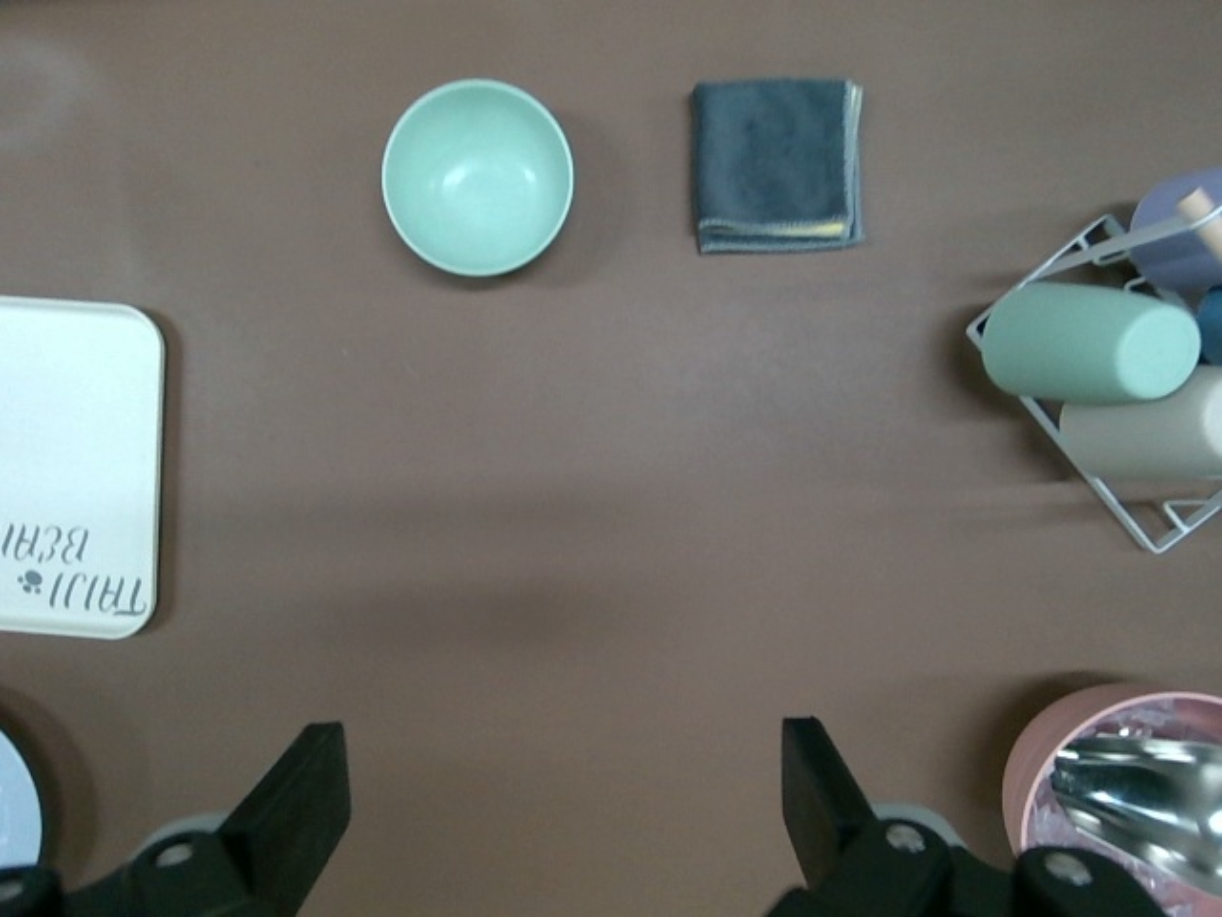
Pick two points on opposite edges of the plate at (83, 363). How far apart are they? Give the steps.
Real size ≈ 26.8 cm
Opposite edges: (82, 302), (82, 635)
Apparent size = 635 - 302 = 333 px
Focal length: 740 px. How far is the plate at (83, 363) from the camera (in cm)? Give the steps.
Depth = focal length × real size / apparent size = 740 × 26.8 / 333 = 59.6 cm
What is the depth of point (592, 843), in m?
0.59
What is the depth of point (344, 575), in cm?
58.9
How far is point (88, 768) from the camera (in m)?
0.61
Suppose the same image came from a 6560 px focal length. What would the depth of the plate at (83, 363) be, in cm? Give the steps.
Depth = focal length × real size / apparent size = 6560 × 26.8 / 333 = 528.0 cm
